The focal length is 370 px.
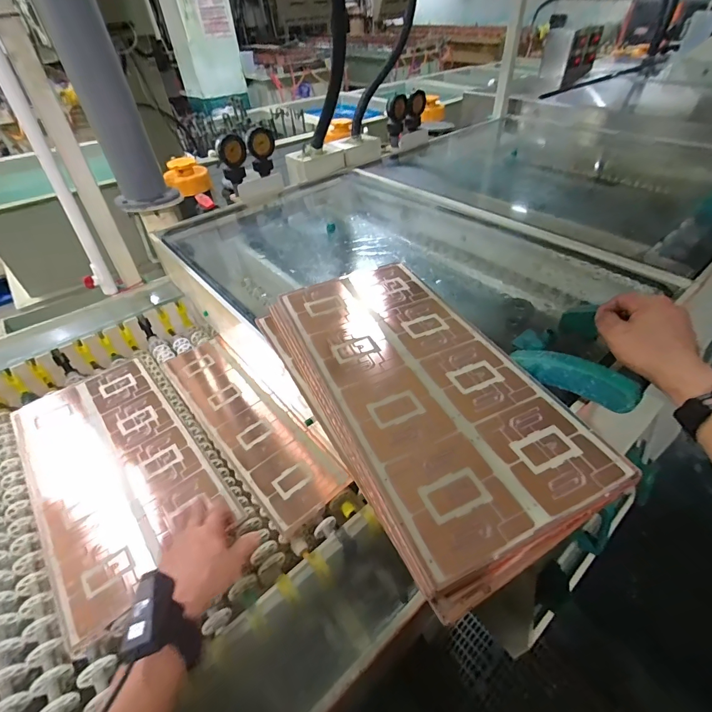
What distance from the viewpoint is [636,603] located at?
3.998 feet

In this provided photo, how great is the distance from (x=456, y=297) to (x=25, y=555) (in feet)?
2.699

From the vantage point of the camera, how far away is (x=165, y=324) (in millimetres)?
929

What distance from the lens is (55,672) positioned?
45.8cm

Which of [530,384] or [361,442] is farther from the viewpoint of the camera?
[530,384]

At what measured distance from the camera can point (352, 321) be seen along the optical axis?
0.588 meters

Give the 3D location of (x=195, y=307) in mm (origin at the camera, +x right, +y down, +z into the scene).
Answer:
(-406, -122, 947)

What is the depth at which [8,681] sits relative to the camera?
456 mm

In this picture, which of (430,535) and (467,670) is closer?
(430,535)

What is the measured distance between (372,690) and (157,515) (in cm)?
94.6

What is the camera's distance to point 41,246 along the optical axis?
5.877 feet

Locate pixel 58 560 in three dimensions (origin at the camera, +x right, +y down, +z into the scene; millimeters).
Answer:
(-421, 289, 529)

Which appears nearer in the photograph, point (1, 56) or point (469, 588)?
point (469, 588)

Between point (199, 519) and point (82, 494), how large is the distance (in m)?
0.230

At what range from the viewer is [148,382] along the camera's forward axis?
78.5cm

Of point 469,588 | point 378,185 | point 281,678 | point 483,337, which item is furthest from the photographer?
point 378,185

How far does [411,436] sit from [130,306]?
2.781 feet

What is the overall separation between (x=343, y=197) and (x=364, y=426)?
0.954 meters

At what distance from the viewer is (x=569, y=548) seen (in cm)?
71.1

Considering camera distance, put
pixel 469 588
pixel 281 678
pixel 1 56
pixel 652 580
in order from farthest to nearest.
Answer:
1. pixel 652 580
2. pixel 1 56
3. pixel 281 678
4. pixel 469 588

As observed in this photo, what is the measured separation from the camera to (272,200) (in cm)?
106.1

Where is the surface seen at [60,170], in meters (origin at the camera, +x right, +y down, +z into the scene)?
(-0.618, -0.388, 0.783)

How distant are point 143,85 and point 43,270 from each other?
998 mm
